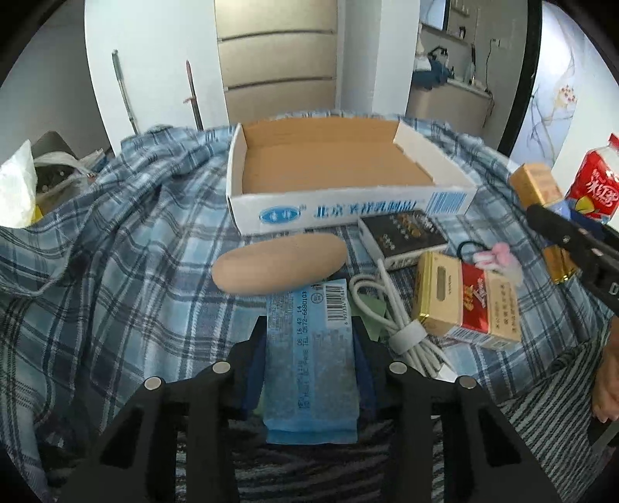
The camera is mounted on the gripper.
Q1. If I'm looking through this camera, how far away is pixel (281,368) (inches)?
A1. About 3.7 in.

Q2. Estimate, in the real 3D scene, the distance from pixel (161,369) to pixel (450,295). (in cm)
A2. About 19.4 cm.

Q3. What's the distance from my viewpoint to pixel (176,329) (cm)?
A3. About 14.0 cm.

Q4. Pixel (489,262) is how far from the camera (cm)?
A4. About 16.0 cm.

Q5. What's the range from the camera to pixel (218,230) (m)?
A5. About 0.203 m.

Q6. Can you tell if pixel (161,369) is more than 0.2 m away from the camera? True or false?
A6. False.

